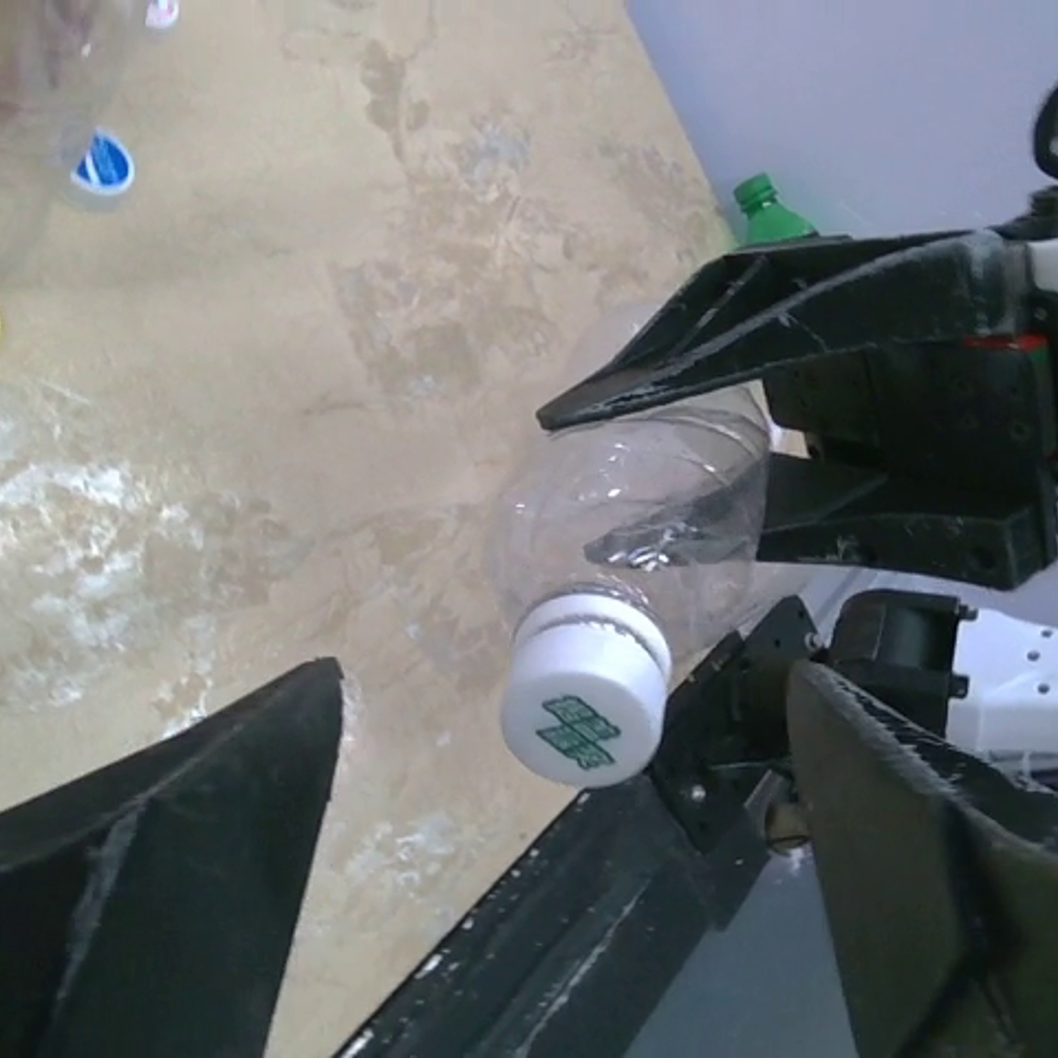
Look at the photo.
- Were the wrist camera rolled upside down about its lens axis, would the green bottle at [774, 221] show up to the right or left of the white cap at [591, 662]?
- left
- Would `dist(the white cap at [591, 662]) < dist(the green bottle at [774, 221])` evaluate to true, with dist measured from the camera?
- yes
- To have a horizontal scan of the image reach the white cap at [591, 662] only after the green bottle at [774, 221], should it begin at the left or right edge?
- right
- A scanner reads this picture one horizontal line at a time, beginning with the bottom line. Which of the green bottle at [774, 221] or the white cap at [591, 662] does it reach first?
- the white cap
- If you convert top-origin pixel y to y-up coordinates using y' = height - y, which has the smaller y', the green bottle at [774, 221] or the white cap at [591, 662]?
- the white cap
- Does the green bottle at [774, 221] miss out on being the more distant of it and the white cap at [591, 662] from the lens?
- no
